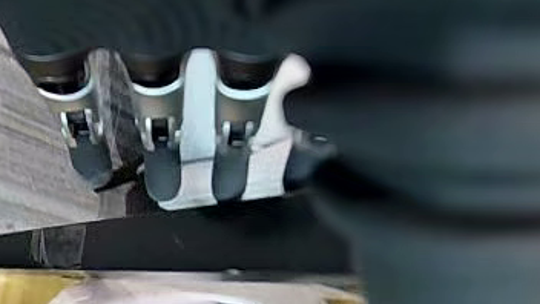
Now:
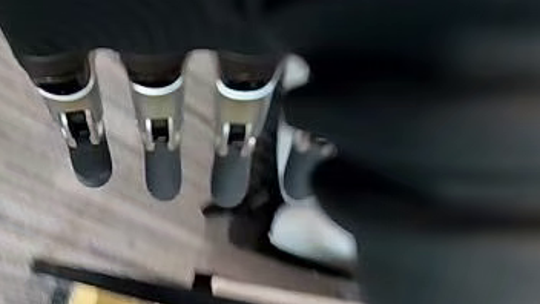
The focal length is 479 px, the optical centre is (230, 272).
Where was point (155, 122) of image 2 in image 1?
on the gripper
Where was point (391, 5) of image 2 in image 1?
on the gripper
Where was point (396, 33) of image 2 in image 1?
on the gripper
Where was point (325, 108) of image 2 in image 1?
on the gripper
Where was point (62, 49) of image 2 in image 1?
on the gripper
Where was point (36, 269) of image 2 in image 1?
out of view
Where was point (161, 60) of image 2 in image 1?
on the gripper
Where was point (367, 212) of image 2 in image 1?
on the gripper
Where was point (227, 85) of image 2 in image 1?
on the gripper
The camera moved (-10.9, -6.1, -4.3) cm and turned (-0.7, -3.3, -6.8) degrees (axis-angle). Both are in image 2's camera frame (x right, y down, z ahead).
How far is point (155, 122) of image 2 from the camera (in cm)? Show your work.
Match in image 1: it moves with the camera, so can't triangulate
Depth by eye ≈ 16.7 cm
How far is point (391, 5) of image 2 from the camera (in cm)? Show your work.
Match in image 1: it moves with the camera, so can't triangulate
Depth by eye ≈ 4.7 cm
